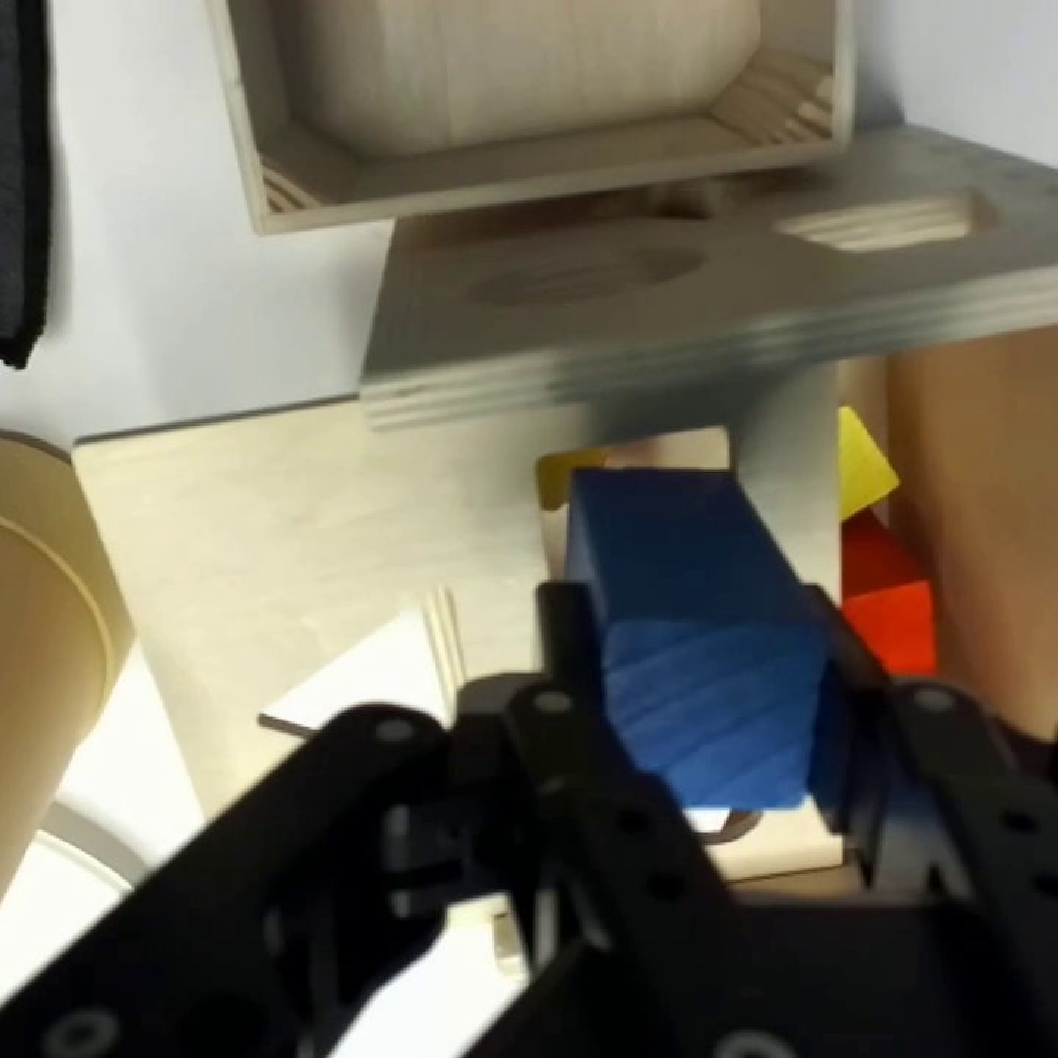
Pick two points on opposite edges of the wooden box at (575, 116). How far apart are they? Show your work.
True size: about 13.2 cm
Edges: (231, 116), (853, 116)
Size in the image = 853 - 231 = 622 px
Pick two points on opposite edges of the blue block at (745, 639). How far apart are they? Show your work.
True size: about 3.0 cm
Edges: (598, 639), (826, 639)
Size in the image = 826 - 598 = 228 px
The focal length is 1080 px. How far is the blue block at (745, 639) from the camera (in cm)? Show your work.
Distance from the camera = focal length * true size / size in the image = 1080 * 3.0 / 228 = 14.2 cm
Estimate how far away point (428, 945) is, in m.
0.121
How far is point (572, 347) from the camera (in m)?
0.171
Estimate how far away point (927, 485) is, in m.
0.292
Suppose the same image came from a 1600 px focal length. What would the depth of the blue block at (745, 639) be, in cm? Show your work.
Distance from the camera = focal length * true size / size in the image = 1600 * 3.0 / 228 = 21.1 cm
